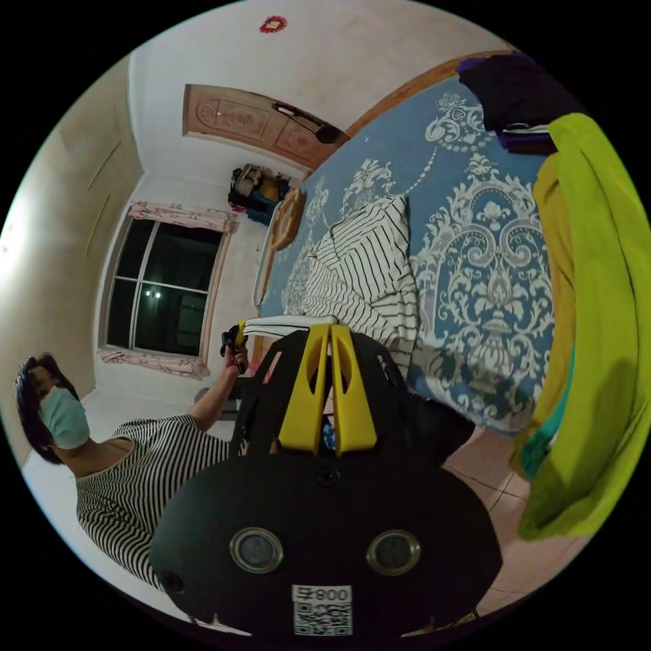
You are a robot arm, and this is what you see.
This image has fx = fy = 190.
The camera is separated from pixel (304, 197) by 1.48 m.
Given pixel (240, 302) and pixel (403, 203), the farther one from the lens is pixel (240, 302).
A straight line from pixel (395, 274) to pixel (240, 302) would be 4.93 m long.
